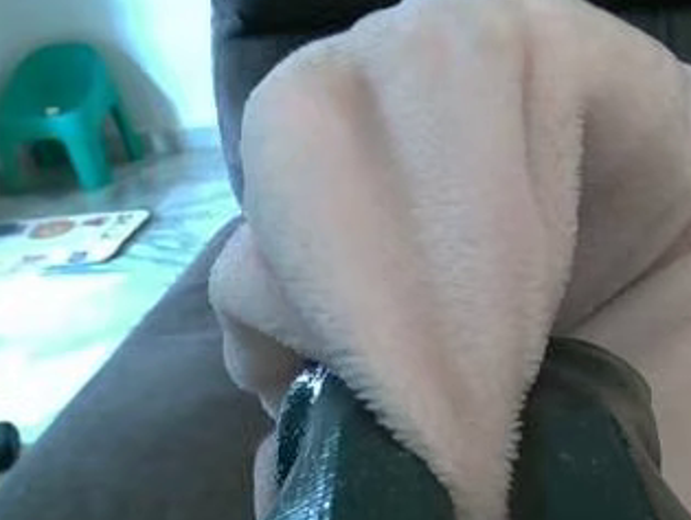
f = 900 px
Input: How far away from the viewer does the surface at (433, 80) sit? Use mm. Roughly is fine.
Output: Approximately 87mm.
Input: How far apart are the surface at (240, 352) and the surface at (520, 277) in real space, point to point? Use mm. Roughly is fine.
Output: Approximately 45mm.
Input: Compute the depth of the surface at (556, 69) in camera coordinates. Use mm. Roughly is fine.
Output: Approximately 92mm.
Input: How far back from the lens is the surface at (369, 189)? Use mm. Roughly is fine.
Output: Approximately 81mm.
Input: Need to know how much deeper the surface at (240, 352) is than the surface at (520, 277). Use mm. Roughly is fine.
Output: Approximately 35mm.
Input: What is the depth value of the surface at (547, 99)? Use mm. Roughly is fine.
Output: Approximately 90mm.
